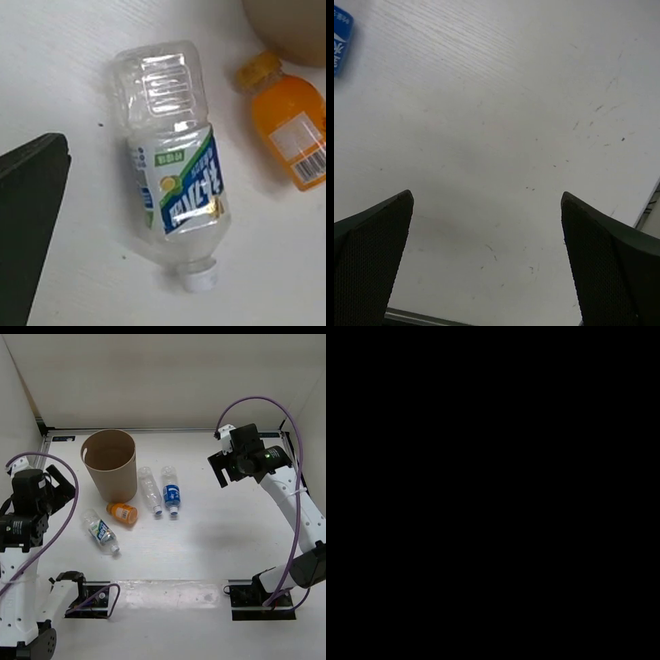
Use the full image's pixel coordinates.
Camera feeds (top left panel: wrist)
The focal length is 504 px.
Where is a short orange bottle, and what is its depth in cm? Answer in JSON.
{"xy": [295, 127], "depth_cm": 41.0}
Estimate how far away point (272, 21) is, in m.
0.417
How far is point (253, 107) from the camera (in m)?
0.432
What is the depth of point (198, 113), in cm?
38.7
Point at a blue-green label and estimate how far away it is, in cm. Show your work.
Position in the image: (175, 169)
Edge pixels: (170, 134), (189, 230)
Span in the image = √((189 − 170)² + (230 − 134)²) = 98 px
Actual span ≈ 7.3 cm
Depth = focal length × actual span / span in the image = 504 × 7.3 / 98 = 37.5 cm
